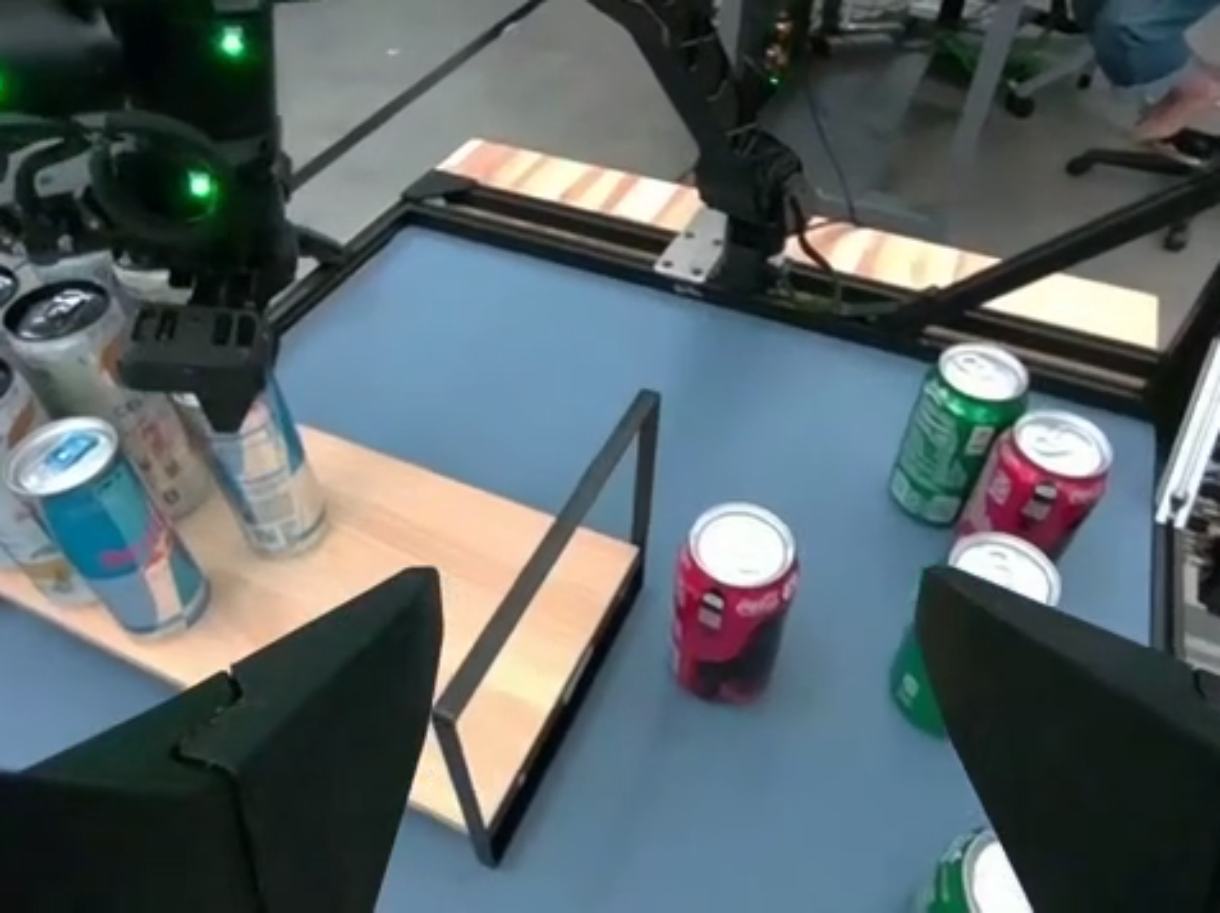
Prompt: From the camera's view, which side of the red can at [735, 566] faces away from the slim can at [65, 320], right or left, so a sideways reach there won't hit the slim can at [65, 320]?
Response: right

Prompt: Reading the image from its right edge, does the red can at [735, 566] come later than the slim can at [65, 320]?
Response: no

